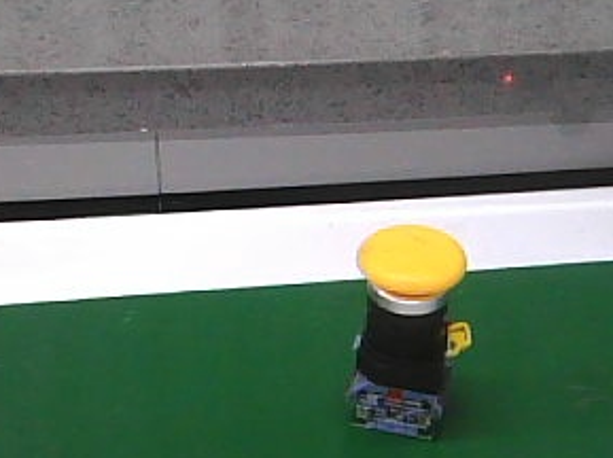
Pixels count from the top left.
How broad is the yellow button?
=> roughly 36 millimeters
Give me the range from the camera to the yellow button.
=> roughly 354 millimeters
